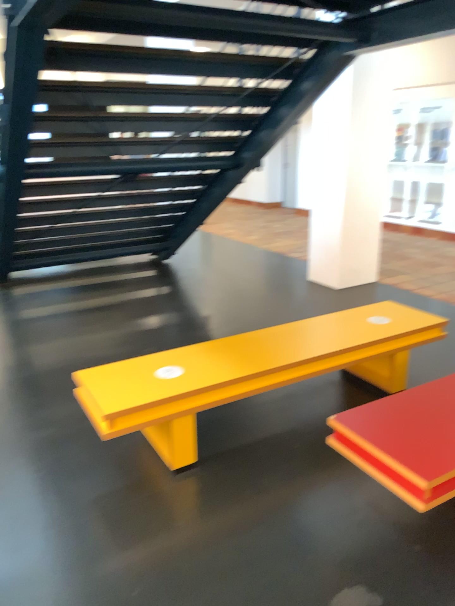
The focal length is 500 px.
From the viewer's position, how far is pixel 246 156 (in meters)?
4.68

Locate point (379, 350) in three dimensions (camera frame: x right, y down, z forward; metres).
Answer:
(0.91, 0.32, 2.99)

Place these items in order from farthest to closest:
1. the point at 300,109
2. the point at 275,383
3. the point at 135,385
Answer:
the point at 300,109, the point at 275,383, the point at 135,385

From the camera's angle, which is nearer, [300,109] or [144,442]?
[144,442]

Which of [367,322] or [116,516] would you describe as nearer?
[116,516]

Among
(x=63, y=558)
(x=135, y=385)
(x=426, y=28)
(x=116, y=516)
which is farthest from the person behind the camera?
(x=426, y=28)

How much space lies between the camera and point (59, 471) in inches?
98.6

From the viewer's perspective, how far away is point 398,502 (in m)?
2.27

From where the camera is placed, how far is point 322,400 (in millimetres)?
3150

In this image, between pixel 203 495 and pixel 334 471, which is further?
pixel 334 471

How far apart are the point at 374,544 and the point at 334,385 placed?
4.56 ft

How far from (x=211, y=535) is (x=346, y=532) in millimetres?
563

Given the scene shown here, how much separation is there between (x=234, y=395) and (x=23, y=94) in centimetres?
212

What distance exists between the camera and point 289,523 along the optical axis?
2.14 m

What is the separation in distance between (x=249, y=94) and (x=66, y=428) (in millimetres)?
2766

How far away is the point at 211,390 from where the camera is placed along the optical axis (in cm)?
245

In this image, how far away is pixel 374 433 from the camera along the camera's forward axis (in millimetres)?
2008

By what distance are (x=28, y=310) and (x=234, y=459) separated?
308 cm

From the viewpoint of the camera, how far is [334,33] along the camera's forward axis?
304 cm

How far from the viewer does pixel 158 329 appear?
441cm

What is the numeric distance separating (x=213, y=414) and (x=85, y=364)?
1.24 meters

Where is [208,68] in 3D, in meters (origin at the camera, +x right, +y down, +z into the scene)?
(-0.13, -1.59, 3.50)

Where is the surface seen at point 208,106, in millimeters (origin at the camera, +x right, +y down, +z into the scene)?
(-140, -1479, 3902)
